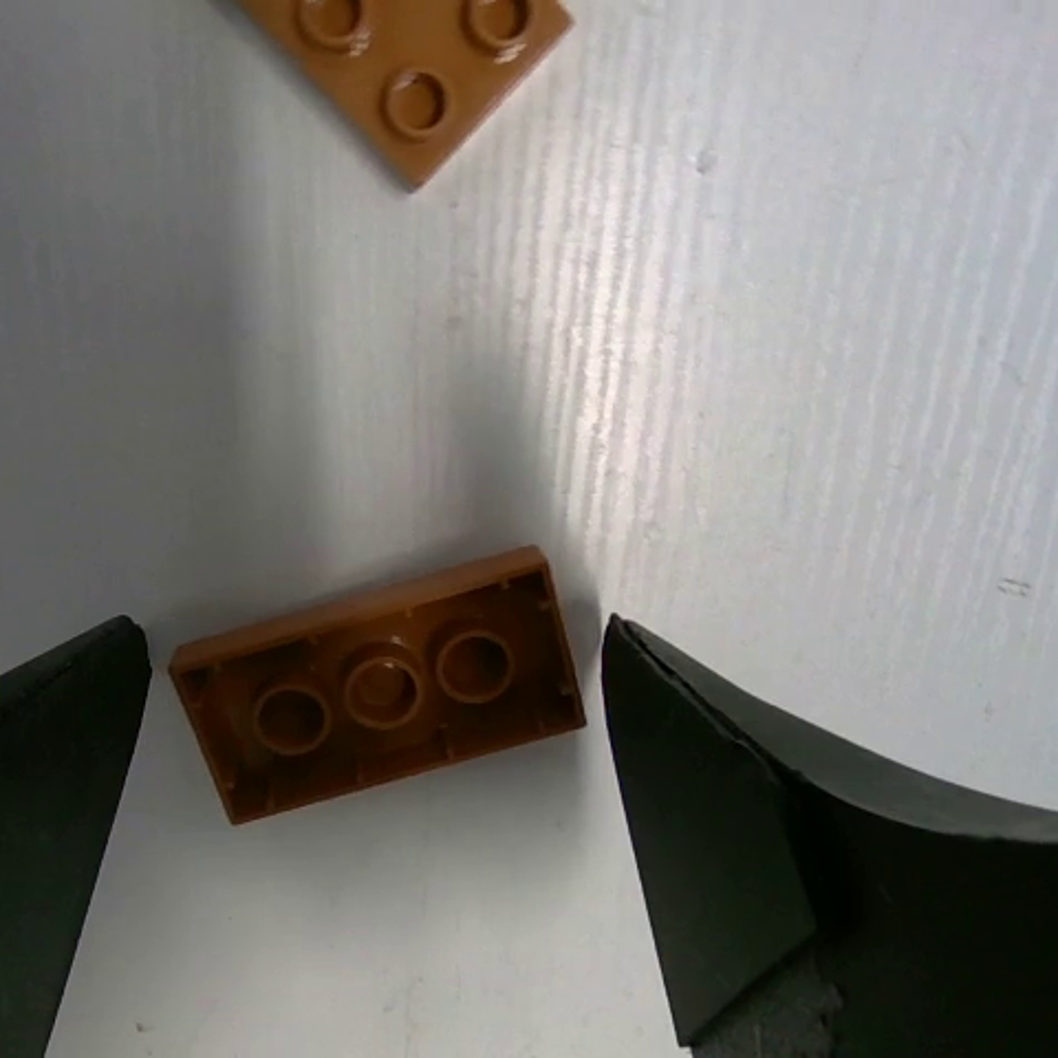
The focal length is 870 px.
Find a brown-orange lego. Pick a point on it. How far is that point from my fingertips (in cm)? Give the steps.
Where the fingertips would meet: at (371, 637), depth ≈ 14.9 cm
Brown-orange lego: at (371, 688), depth ≈ 14.8 cm
Forward = object depth − fingertip depth = 14.8 − 14.9 = -0.1 cm
Right of the fingertips ≈ 0.0 cm
Down from the fingertips ≈ 0.9 cm
Straight-line distance = √(forward² + right² + down²) = √((-0.1)² + 0.0² + 0.9²) = 0.9 cm
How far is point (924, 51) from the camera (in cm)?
13.0
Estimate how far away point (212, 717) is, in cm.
14.8
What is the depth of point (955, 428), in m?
0.15
